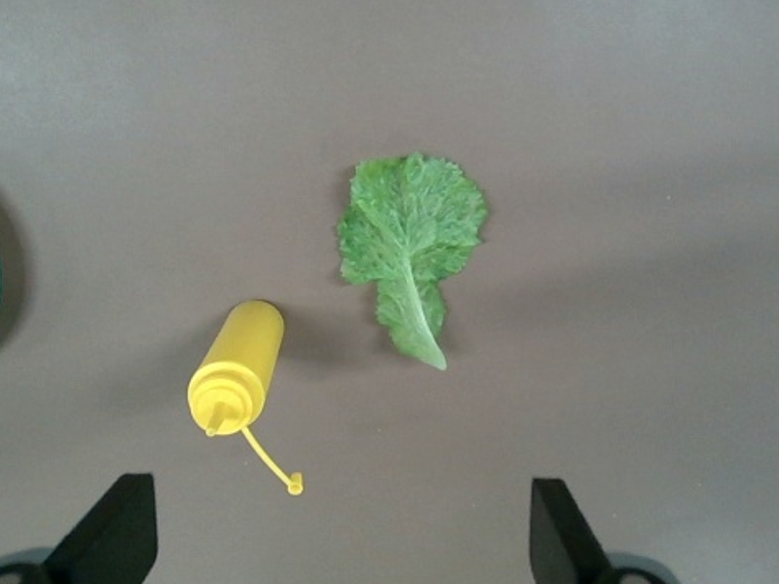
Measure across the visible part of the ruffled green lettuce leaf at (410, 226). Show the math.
Real size ~ 14.4 cm
Edges: (383, 326), (430, 157)
Apparent size = sqrt((430 - 383)**2 + (326 - 157)**2) = 175 px
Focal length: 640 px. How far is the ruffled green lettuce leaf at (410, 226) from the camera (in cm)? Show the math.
Distance from the camera = focal length * real size / apparent size = 640 * 14.4 / 175 = 52.7 cm
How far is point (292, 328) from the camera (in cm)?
53.7
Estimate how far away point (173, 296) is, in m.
0.523
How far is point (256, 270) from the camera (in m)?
0.522
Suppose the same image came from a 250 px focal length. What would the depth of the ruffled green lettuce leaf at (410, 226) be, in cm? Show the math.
Distance from the camera = focal length * real size / apparent size = 250 * 14.4 / 175 = 20.6 cm
